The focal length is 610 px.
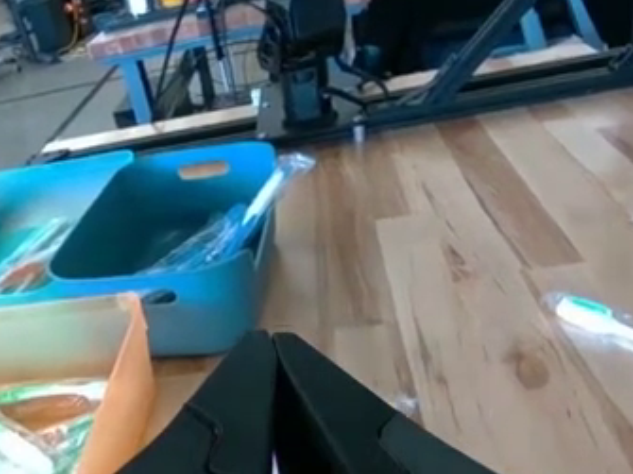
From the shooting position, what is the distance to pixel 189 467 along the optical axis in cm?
5.9

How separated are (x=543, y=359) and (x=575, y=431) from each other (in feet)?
0.179

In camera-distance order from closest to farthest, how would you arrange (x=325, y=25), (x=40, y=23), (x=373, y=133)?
(x=325, y=25)
(x=373, y=133)
(x=40, y=23)

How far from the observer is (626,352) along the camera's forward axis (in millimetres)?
377

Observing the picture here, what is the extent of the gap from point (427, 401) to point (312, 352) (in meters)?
0.283

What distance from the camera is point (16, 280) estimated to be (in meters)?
0.512

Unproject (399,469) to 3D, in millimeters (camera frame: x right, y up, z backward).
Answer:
(8, -23, -62)

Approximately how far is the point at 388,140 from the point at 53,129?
3696 mm

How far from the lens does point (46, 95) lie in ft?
15.150

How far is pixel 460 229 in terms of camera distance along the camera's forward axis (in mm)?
517

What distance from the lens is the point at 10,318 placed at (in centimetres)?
38.1

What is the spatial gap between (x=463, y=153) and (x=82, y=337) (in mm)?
419

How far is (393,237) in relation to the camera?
522mm

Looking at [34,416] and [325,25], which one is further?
[325,25]

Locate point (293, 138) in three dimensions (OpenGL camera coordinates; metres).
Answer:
(-0.029, 0.113, -0.716)

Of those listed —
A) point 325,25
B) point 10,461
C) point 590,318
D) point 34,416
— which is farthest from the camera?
point 325,25

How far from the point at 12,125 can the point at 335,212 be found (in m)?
4.198

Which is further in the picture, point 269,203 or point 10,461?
point 269,203

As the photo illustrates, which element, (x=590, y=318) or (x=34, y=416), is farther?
(x=590, y=318)

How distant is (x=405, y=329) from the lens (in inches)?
16.40

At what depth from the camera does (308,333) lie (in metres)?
0.427

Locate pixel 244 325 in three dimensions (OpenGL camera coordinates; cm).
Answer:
(-4.9, -6.0, -40.9)

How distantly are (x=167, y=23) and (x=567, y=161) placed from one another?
136.9 centimetres
